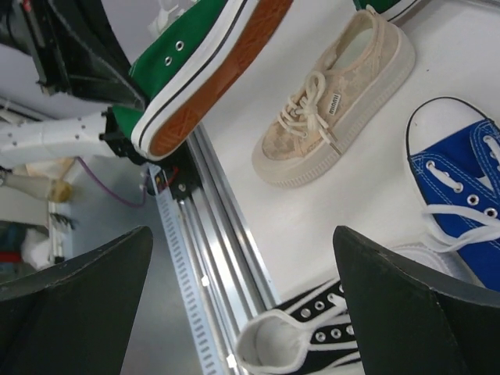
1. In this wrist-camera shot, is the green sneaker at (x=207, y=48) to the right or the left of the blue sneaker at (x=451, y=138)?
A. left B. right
A
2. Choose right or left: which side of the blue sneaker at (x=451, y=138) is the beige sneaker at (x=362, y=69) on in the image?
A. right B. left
B
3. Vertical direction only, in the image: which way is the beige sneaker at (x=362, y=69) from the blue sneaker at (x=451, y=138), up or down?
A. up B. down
A
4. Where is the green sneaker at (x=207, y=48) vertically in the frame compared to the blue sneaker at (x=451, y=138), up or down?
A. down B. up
B
